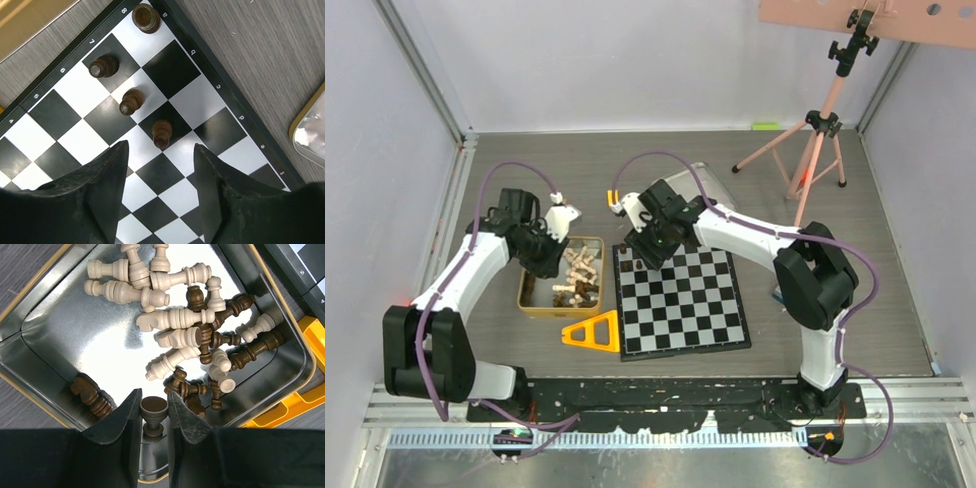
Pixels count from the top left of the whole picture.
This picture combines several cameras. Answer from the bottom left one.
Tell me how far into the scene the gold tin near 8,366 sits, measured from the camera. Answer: 15.9 centimetres
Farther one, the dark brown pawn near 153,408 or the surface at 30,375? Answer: The surface at 30,375
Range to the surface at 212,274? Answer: 18.7 centimetres
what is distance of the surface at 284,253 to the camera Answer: 17.4 centimetres
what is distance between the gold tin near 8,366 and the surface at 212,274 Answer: 17.8 centimetres
